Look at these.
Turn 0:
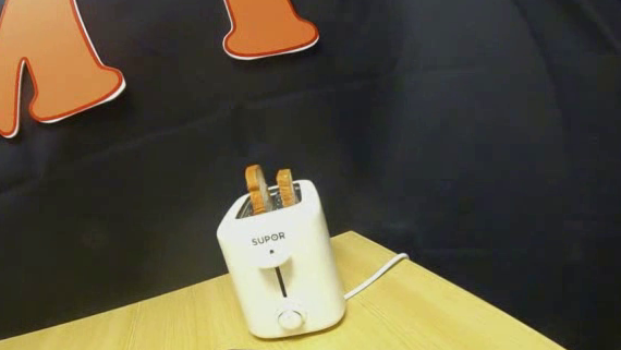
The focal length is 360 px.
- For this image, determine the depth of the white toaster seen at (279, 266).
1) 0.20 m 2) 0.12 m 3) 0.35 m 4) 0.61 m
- 3
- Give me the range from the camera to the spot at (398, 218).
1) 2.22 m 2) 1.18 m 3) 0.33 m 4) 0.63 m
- 4
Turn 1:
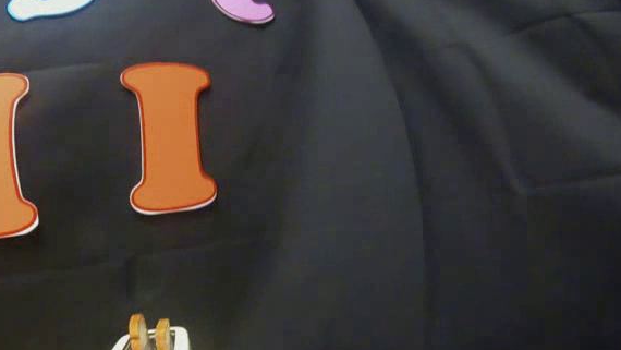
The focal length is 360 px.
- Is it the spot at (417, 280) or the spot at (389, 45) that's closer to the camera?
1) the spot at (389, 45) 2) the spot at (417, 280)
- 2
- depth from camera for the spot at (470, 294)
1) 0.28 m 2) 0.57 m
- 2
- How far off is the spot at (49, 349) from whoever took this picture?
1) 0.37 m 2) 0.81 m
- 1
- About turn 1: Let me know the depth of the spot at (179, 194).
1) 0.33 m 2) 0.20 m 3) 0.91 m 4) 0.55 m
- 4
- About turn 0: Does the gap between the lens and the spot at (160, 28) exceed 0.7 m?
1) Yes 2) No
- 2
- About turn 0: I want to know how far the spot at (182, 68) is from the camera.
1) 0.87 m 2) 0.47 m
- 2
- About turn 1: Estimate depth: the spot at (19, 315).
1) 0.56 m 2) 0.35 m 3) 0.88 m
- 2
